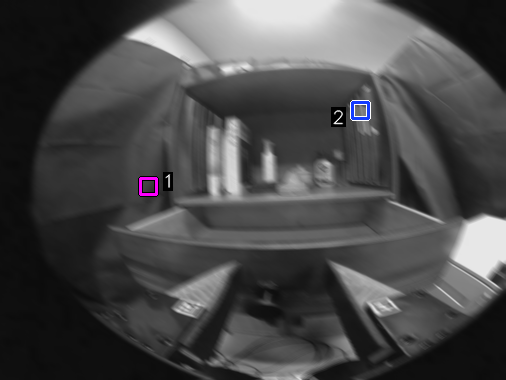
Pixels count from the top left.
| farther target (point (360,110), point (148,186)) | Point (148,186). |
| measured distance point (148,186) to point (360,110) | 1039 mm. |
